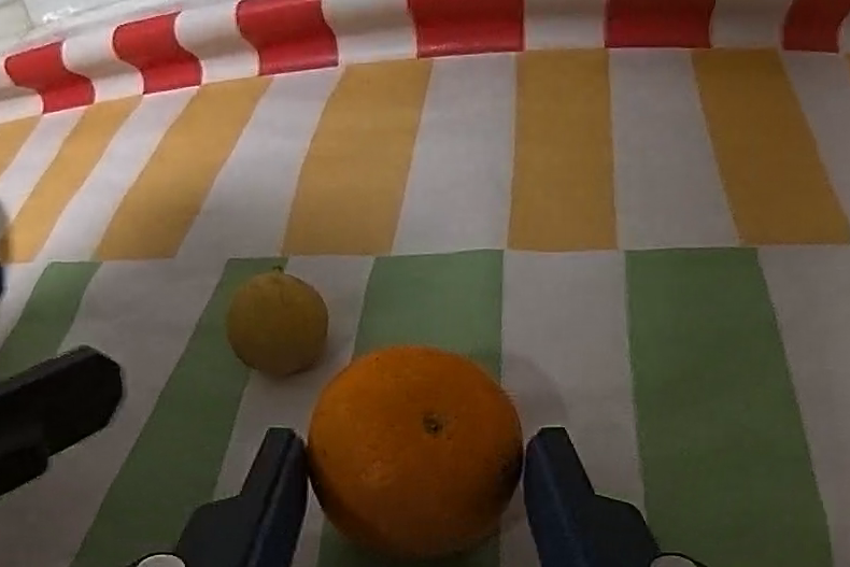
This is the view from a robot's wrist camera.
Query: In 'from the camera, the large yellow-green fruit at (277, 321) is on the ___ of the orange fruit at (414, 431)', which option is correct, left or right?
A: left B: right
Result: A: left
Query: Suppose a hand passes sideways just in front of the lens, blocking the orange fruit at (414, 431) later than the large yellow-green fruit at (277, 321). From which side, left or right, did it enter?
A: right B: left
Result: B: left
